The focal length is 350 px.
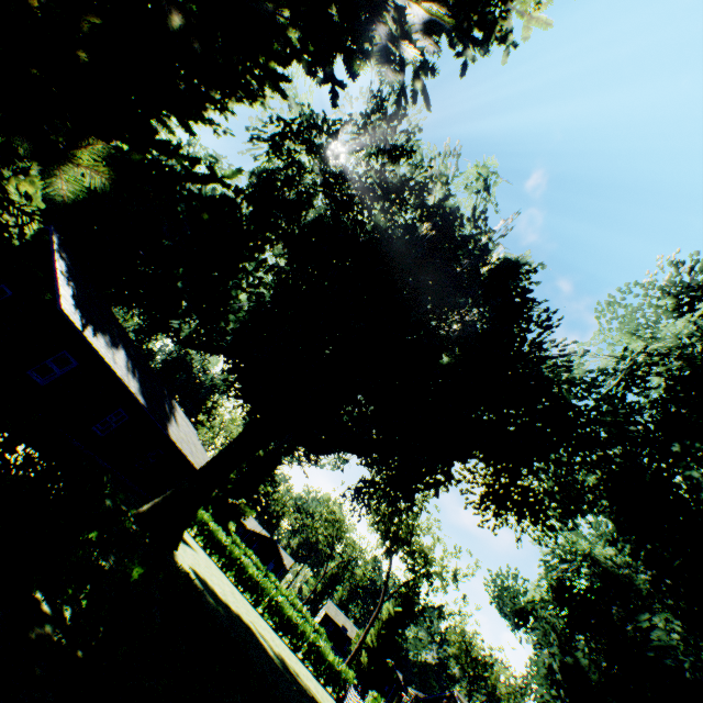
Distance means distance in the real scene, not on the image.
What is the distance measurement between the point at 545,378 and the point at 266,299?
16099mm

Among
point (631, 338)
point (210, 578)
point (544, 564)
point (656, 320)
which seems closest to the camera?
point (631, 338)

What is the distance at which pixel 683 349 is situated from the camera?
17.3 m

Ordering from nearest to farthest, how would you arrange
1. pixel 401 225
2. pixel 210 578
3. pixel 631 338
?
pixel 401 225 < pixel 631 338 < pixel 210 578

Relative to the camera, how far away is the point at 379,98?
2072 centimetres

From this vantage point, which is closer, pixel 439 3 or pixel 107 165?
pixel 439 3

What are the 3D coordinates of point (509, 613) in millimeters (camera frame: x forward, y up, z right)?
(28469, -21218, 12766)

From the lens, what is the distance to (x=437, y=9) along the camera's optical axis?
10.1ft

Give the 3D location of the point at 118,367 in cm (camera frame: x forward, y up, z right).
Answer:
(1734, -79, -1152)

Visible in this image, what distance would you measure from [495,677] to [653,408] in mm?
71999

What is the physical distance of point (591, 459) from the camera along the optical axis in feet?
61.4

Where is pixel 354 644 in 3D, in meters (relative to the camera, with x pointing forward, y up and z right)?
(49.47, -41.20, 0.39)

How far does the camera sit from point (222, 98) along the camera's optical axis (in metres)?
11.6

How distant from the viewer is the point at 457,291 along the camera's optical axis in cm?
2145

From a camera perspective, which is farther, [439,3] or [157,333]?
[157,333]

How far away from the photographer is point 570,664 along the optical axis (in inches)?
876

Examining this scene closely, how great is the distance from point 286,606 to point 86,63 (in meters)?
34.7

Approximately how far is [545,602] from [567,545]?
20.6ft

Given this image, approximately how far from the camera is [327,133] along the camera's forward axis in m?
17.0

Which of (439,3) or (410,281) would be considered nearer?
(439,3)

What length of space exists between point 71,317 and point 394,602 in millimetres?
56189

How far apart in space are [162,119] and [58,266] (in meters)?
14.9

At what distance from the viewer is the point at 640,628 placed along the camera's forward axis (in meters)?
19.8
